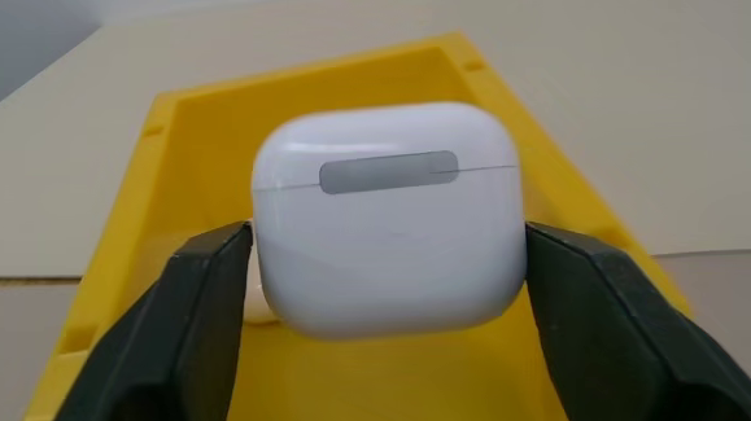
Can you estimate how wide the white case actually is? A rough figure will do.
2in

